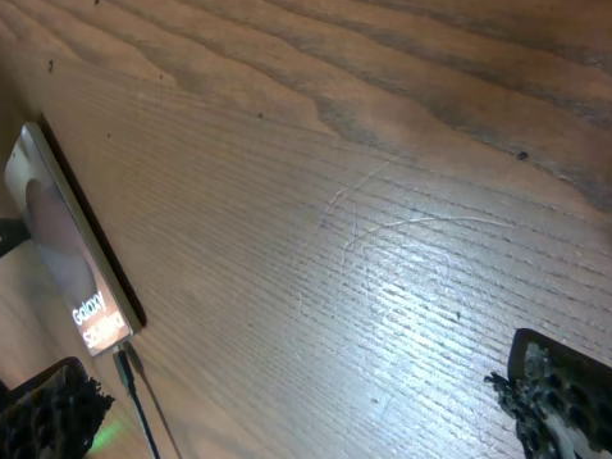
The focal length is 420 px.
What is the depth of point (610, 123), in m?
0.111
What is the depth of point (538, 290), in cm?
13.1
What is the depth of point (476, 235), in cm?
13.8
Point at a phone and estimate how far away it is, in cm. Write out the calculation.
Location: (100, 310)
Edge pixels: (15, 146), (117, 344)
Apparent size = √((117 − 15)² + (344 − 146)²) = 223 px
Actual size ≈ 15.5 cm
Depth = focal length × actual size ÷ apparent size = 420 × 15.5 ÷ 223 = 29.2 cm
